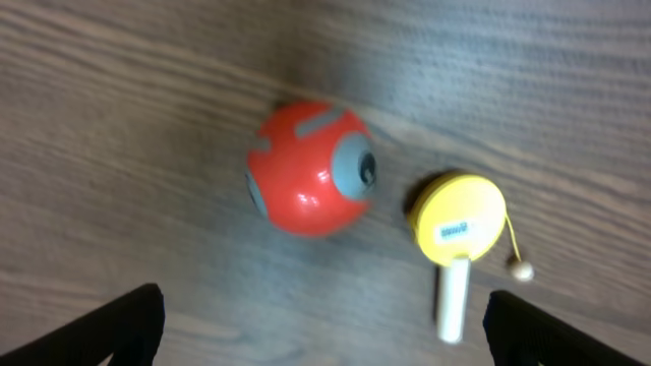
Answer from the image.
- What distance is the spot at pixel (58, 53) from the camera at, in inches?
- 6.6 in.
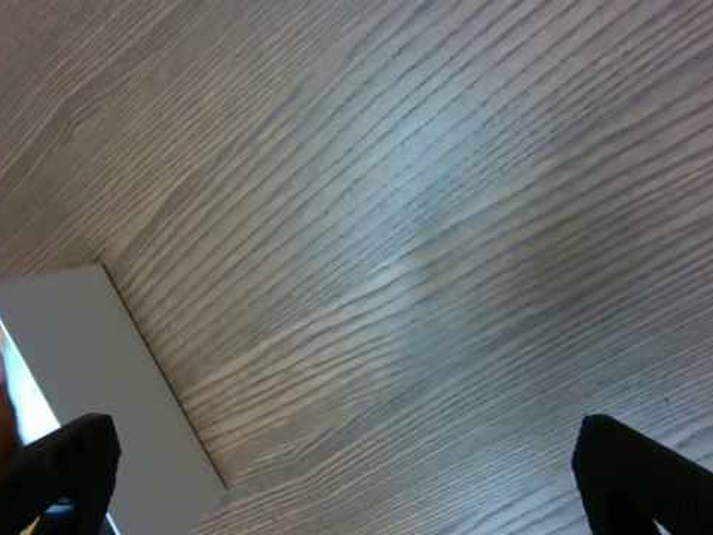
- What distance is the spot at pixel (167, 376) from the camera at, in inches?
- 13.6 in.
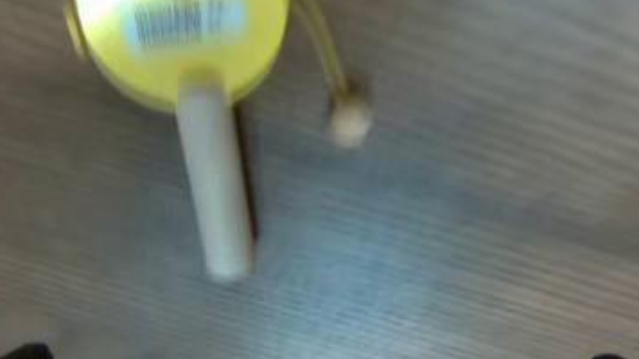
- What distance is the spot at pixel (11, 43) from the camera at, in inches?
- 6.3 in.
